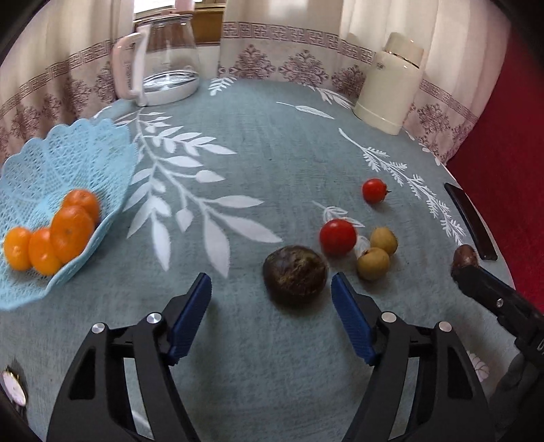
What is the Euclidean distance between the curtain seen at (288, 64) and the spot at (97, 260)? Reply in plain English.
approx 63.3 centimetres
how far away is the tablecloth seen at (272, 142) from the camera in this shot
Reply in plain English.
Its depth is about 25.4 centimetres.
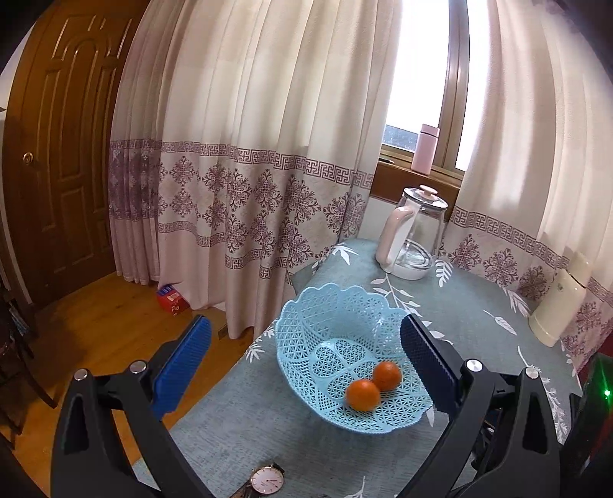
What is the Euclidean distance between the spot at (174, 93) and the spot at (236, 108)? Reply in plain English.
approx 38.5 centimetres
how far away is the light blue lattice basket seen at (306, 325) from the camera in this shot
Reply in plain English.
Its depth is about 29.7 centimetres.
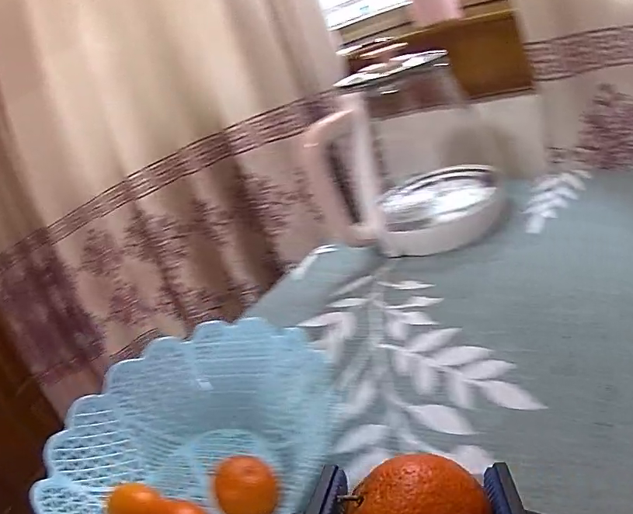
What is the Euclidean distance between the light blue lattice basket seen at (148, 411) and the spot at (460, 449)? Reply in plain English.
approx 23.2 centimetres
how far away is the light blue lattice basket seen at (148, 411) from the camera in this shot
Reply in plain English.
Its depth is about 33.6 centimetres.
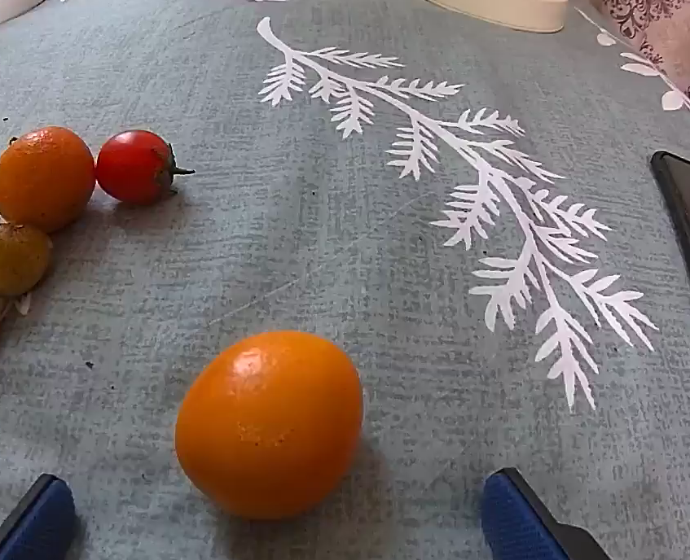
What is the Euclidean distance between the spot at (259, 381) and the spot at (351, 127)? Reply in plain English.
approx 14.1 centimetres
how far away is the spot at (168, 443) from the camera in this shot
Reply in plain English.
Its depth is about 11.1 centimetres.
